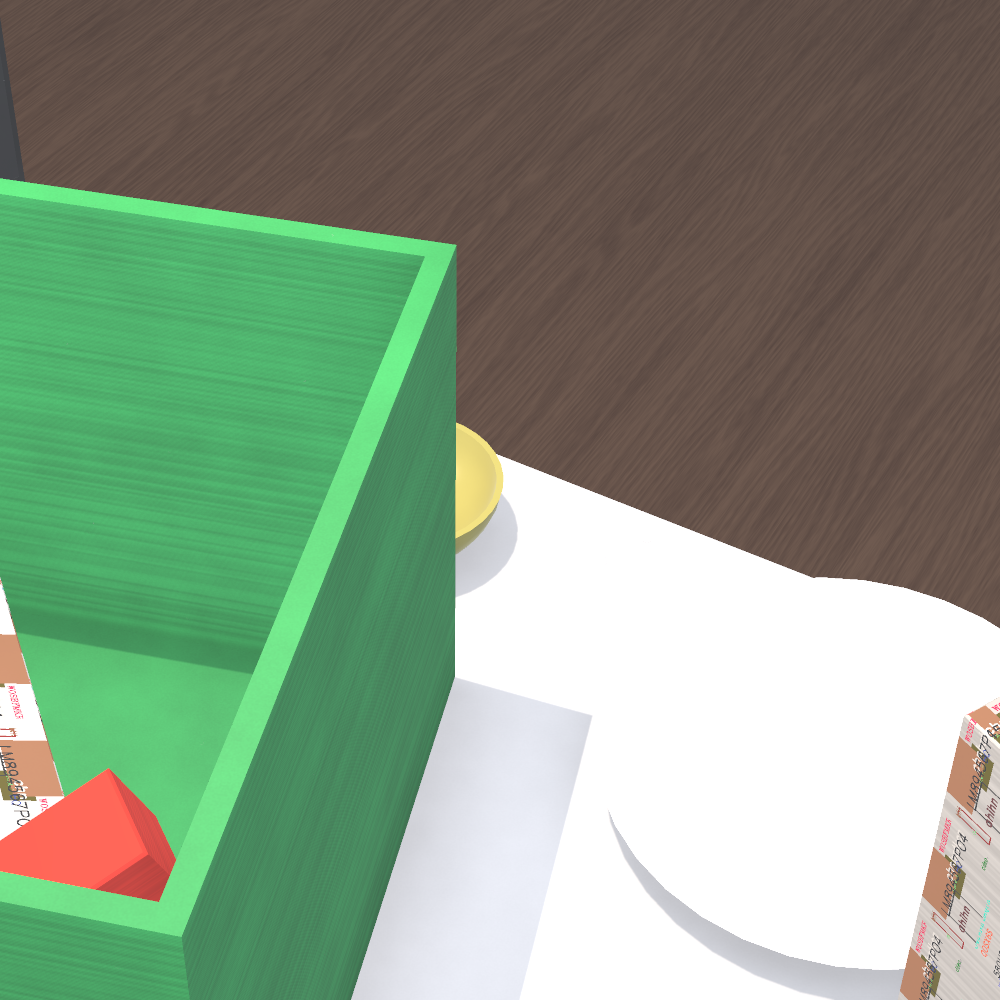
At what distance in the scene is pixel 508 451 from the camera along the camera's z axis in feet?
8.040

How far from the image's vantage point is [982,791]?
66.4 cm

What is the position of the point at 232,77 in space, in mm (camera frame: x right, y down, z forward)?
(-354, -559, 2989)

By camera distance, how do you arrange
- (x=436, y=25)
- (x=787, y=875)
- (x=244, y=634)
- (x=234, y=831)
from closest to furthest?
(x=234, y=831) → (x=787, y=875) → (x=244, y=634) → (x=436, y=25)

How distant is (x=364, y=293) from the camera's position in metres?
0.795

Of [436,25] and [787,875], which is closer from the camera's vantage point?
[787,875]

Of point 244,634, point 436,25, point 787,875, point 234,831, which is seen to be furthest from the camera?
point 436,25

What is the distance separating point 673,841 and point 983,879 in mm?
192

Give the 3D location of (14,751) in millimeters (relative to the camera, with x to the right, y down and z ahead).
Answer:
(-170, 88, 792)

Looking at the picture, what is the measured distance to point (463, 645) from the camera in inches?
37.22

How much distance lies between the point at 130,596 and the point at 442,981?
21.7cm

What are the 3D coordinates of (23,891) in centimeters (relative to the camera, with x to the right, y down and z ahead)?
(-12.2, 10.0, 57.7)

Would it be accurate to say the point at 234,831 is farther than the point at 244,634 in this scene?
No

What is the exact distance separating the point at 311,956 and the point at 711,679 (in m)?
0.251

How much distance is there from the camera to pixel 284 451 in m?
0.855

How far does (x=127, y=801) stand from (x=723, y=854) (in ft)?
0.837

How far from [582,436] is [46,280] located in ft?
5.470

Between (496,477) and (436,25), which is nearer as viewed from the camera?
(496,477)

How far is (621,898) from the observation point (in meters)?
0.850

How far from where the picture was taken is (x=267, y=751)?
0.626m

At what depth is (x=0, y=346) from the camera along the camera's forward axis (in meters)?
0.850

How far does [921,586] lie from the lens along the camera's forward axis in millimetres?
2308

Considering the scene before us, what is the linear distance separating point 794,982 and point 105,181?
2.152m
